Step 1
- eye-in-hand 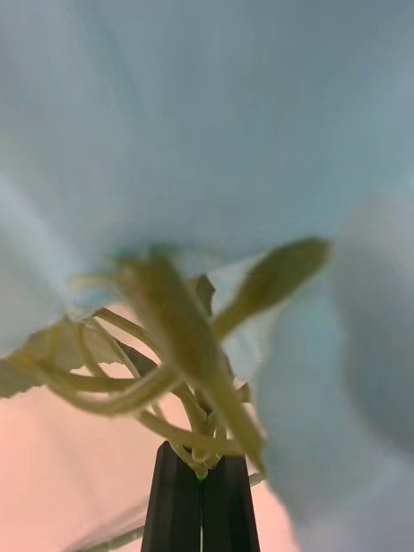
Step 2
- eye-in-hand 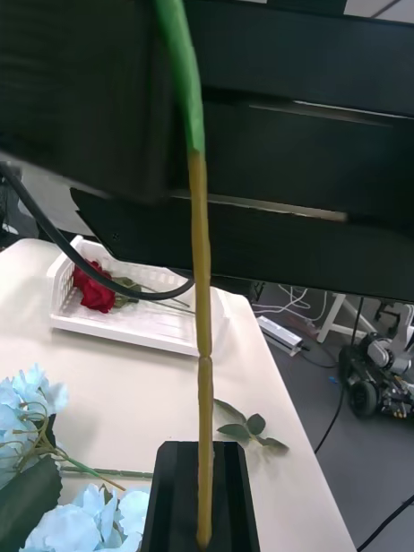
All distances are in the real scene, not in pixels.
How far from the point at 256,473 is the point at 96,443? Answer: around 0.237 metres
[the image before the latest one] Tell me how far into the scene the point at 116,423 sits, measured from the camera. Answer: around 0.192 metres
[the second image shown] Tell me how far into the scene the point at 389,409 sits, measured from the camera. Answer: around 2.084 metres
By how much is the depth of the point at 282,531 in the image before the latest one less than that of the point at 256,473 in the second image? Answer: 0.292 metres
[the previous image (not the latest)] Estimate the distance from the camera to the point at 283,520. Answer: around 0.221 metres
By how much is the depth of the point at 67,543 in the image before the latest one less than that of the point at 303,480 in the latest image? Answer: 0.326 metres
